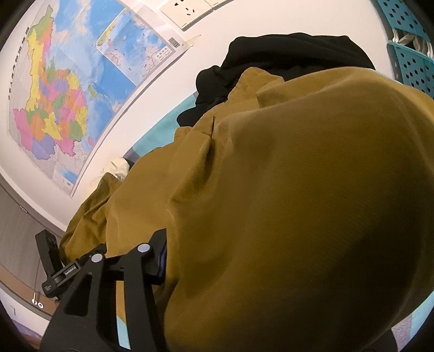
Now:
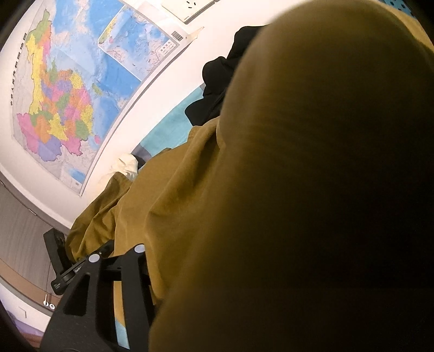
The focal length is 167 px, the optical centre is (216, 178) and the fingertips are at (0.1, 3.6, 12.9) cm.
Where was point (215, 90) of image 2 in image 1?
[207, 100]
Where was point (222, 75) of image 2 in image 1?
[214, 84]
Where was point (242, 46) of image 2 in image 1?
[235, 57]
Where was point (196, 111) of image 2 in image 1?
[188, 119]
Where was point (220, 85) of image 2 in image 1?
[212, 95]
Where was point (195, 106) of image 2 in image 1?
[187, 114]
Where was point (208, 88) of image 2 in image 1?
[200, 96]
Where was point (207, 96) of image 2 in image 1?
[199, 105]
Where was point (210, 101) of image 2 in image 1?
[201, 110]
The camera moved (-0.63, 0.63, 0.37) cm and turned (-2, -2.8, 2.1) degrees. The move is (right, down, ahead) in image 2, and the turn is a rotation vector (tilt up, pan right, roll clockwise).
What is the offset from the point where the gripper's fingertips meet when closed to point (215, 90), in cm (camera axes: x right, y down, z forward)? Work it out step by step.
Match in image 1: (207, 100)
Lens distortion: too large to triangulate
Depth ≈ 25.2 cm
Right of the camera ≈ -0.1 cm
Down from the camera ≈ -14.8 cm
From the fingertips = (right, down, depth) − fingertips = (-0.1, -14.8, 25.2) − (0.1, 3.6, 12.9) = (-0.2, -18.4, 12.3) cm
Between the fingers? no
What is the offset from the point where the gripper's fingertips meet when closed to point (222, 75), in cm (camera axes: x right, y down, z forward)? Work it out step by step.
Match in image 1: (214, 84)
Lens distortion: too large to triangulate
Depth ≈ 23.5 cm
Right of the camera ≈ 0.9 cm
Down from the camera ≈ -17.1 cm
From the fingertips = (right, down, depth) − fingertips = (0.9, -17.1, 23.5) − (0.1, 3.6, 12.9) = (0.8, -20.7, 10.6) cm
Between the fingers? no
